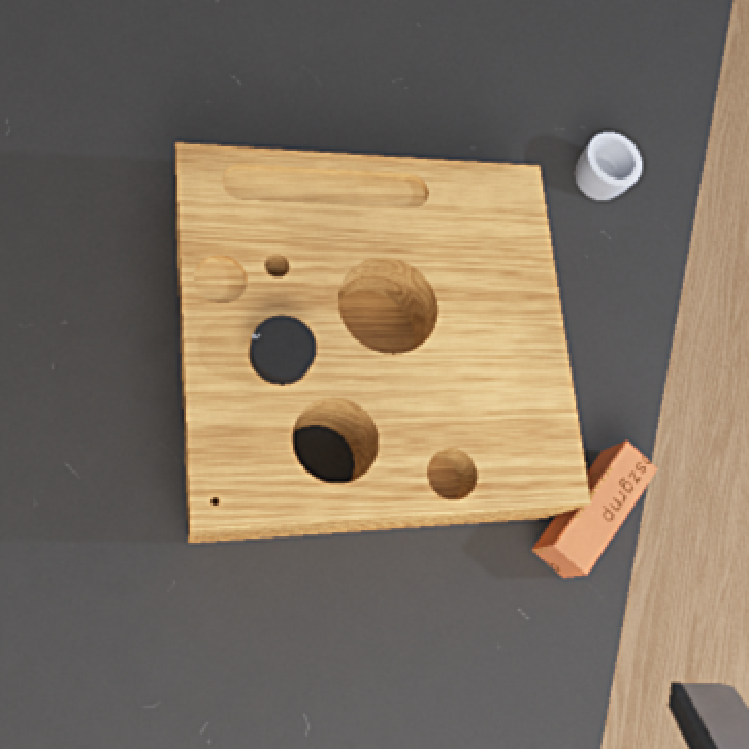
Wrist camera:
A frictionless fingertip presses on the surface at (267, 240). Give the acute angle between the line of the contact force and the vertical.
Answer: about 0 degrees
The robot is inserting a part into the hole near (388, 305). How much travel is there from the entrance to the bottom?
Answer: about 2 inches
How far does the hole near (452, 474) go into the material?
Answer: about 1 inch
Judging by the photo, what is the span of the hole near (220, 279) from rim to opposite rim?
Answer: about 1 inch
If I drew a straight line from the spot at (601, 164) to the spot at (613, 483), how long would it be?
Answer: about 9 inches
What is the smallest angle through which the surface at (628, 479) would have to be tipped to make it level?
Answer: about 0 degrees
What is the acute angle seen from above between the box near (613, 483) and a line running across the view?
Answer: about 51 degrees
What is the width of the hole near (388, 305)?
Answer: about 2 inches
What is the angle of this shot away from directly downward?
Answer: about 22 degrees
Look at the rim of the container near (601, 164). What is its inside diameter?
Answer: about 1 inch
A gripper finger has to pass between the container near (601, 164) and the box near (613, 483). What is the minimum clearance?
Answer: about 7 inches
